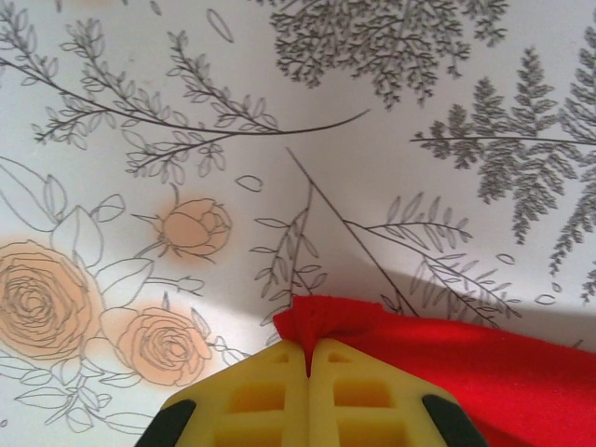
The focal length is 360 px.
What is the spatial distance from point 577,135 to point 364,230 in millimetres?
57

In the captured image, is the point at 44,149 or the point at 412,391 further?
the point at 44,149

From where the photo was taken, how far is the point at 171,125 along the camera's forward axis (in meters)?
0.094

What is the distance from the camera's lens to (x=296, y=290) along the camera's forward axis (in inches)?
4.05

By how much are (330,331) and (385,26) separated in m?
0.079

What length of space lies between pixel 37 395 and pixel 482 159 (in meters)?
0.152

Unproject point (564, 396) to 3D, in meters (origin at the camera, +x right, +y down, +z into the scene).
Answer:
(0.072, 0.047, 0.098)

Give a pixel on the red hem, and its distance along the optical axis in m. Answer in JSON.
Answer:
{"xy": [326, 317], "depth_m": 0.099}

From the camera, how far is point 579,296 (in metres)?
0.098

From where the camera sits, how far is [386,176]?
94 millimetres

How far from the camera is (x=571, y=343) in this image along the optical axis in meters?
0.102

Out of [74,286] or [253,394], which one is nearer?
[253,394]

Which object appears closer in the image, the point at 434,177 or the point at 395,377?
the point at 395,377

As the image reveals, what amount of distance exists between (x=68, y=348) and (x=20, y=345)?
0.015 metres

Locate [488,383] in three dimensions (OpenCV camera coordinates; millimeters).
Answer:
(51, 43, 98)

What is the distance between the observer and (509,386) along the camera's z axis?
9.8 cm

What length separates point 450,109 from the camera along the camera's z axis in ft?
0.293

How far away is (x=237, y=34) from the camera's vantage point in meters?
0.088
